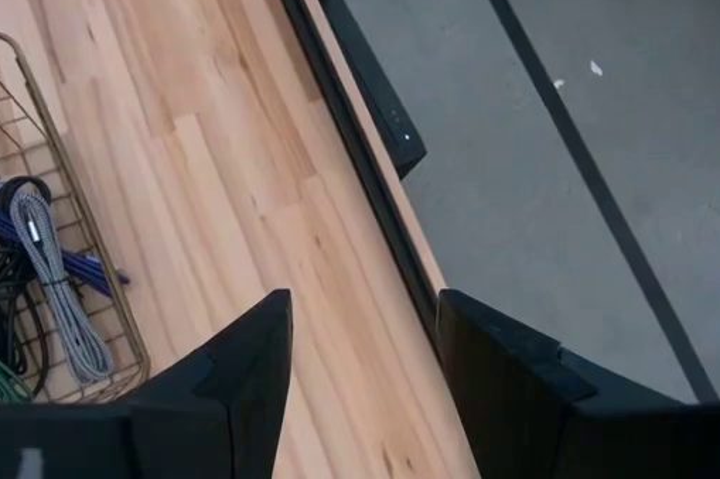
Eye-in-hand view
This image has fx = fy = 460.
Question: whats the distance gripper tips -> the black frame rail located at [352, 142]
Answer: 0.386 m.

